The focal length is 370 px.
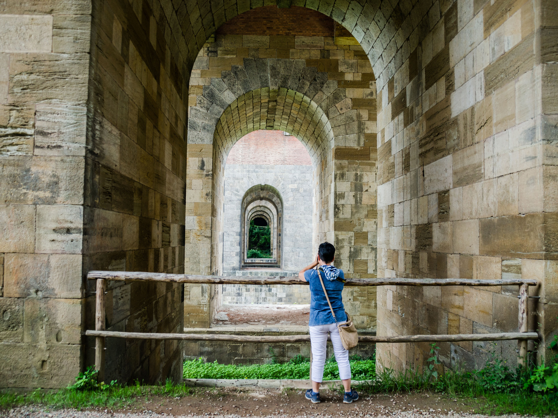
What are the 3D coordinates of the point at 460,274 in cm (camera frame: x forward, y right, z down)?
(381, 184, 67)

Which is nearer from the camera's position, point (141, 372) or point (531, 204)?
point (531, 204)

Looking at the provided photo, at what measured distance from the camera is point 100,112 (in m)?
2.81

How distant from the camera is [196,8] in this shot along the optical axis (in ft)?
16.1

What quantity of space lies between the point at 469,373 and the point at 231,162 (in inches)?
587

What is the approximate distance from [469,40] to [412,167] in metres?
1.69

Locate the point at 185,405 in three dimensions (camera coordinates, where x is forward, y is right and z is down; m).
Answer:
(2.60, -0.67, 1.40)

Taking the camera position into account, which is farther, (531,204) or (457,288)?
(457,288)

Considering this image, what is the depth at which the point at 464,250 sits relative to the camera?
372cm

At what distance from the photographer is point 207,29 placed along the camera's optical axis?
18.4 ft

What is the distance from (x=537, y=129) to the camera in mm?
2777

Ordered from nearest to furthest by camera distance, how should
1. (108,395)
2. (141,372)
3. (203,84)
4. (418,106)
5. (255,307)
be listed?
(108,395) → (141,372) → (418,106) → (203,84) → (255,307)

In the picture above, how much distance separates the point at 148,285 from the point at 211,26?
405cm

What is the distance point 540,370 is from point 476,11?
3181 mm

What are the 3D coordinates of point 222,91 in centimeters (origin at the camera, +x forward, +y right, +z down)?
(834, -129, -269)

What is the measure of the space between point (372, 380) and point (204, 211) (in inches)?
232

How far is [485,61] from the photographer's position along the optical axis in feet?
11.2

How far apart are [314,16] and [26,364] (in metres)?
8.82

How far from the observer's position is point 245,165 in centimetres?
1711

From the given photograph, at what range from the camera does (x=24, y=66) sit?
2.61 meters

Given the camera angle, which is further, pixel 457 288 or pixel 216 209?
pixel 216 209

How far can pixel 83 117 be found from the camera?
2611mm

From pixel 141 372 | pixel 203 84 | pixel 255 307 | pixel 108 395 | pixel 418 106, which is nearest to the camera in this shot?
pixel 108 395
